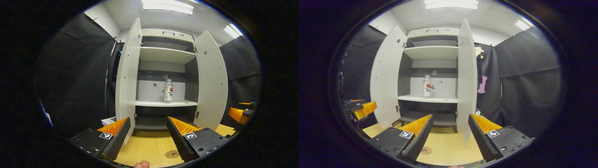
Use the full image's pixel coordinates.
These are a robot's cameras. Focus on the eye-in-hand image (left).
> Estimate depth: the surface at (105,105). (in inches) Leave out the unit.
34.1
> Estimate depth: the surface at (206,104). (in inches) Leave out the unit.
13.6
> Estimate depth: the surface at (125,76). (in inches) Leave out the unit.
9.5
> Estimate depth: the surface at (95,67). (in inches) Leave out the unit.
26.6
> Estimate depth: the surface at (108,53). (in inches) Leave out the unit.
34.1
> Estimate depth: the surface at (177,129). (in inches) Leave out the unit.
3.5
